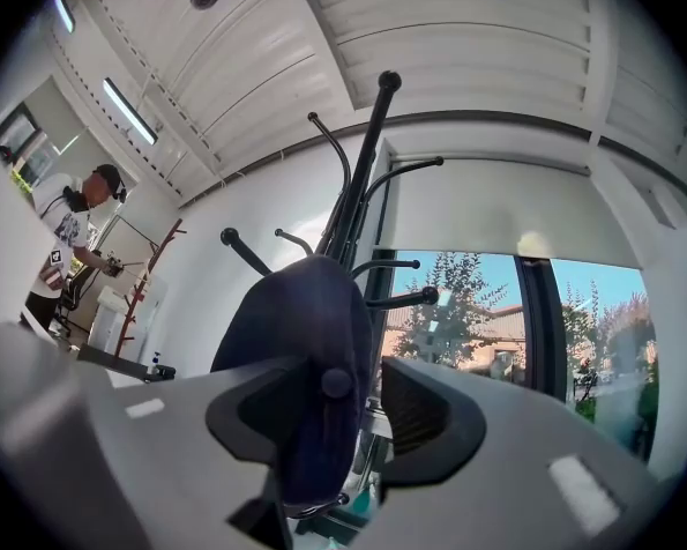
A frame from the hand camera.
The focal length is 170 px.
> What's the range from the camera to the cap at column 299, row 351 (cm)? Tell me briefly.
Roughly 10cm.
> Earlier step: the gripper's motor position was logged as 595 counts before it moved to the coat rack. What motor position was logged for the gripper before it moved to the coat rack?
The logged motor position was 595 counts.
> Pixel column 345, row 207 vs pixel column 417, row 273: is the first one nearer the camera?
yep
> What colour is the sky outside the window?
Blue
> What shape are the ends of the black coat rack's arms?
The ends of the arms are rounded, like small balls.
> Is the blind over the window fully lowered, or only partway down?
The blind is only partway down, leaving the lower part of the window uncovered.
